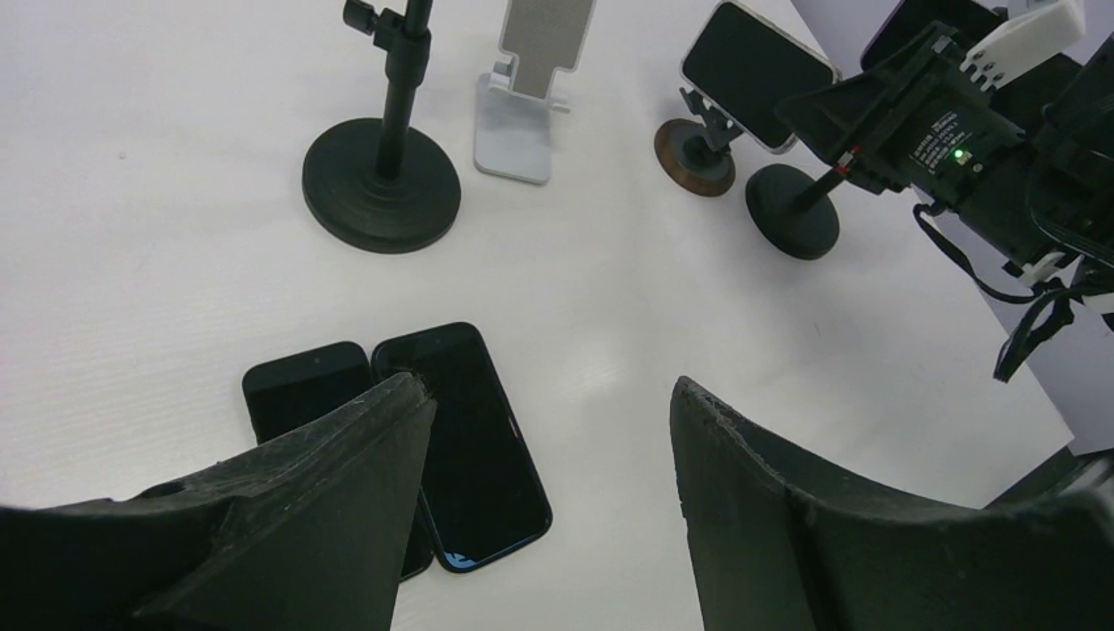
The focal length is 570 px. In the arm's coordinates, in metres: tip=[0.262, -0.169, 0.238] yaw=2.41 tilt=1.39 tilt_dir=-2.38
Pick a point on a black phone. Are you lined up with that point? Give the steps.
Black phone: pixel (304, 384)
Going straight down, the gripper lands at: (414, 517)
Offset right in the image ≈ -0.075 m
Offset up in the image ≈ 0.070 m
Image right, in the arm's axes = (cos(yaw), sin(yaw)) = (cos(2.41), sin(2.41)) = (-0.744, 0.668)
Image up, in the arm's axes = (-sin(yaw), cos(yaw)) = (-0.668, -0.744)
Move = offset right × image right + offset up × image up = -0.075 × (-0.744, 0.668) + 0.070 × (-0.668, -0.744) = (0.009, -0.102) m
Target = tip + move = (0.262, -0.169) + (0.009, -0.102) = (0.271, -0.271) m
Distance to move = √(0.009² + (-0.102)²) = 0.102 m
Lined up (within 0.02 m)? 0.102 ≥ 0.02, so no
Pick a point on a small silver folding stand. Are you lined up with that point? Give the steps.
Small silver folding stand: pixel (520, 121)
Going straight down, the gripper lands at: (414, 517)
Offset right in the image ≈ 0.048 m
Offset up in the image ≈ 0.333 m
Image right, in the arm's axes = (cos(yaw), sin(yaw)) = (cos(2.41), sin(2.41)) = (-0.744, 0.668)
Image up, in the arm's axes = (-sin(yaw), cos(yaw)) = (-0.668, -0.744)
Move = offset right × image right + offset up × image up = 0.048 × (-0.744, 0.668) + 0.333 × (-0.668, -0.744) = (-0.258, -0.216) m
Target = tip + move = (0.262, -0.169) + (-0.258, -0.216) = (0.004, -0.385) m
Distance to move = √((-0.258)² + (-0.216)²) = 0.336 m
Lined up (within 0.02 m)? 0.336 ≥ 0.02, so no
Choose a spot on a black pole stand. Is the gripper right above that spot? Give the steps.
Black pole stand: pixel (381, 183)
Going straight down, the gripper lands at: (414, 517)
Offset right in the image ≈ -0.055 m
Offset up in the image ≈ 0.221 m
Image right, in the arm's axes = (cos(yaw), sin(yaw)) = (cos(2.41), sin(2.41)) = (-0.744, 0.668)
Image up, in the arm's axes = (-sin(yaw), cos(yaw)) = (-0.668, -0.744)
Move = offset right × image right + offset up × image up = -0.055 × (-0.744, 0.668) + 0.221 × (-0.668, -0.744) = (-0.107, -0.201) m
Target = tip + move = (0.262, -0.169) + (-0.107, -0.201) = (0.155, -0.370) m
Distance to move = √((-0.107)² + (-0.201)²) = 0.228 m
Lined up (within 0.02 m)? 0.228 ≥ 0.02, so no
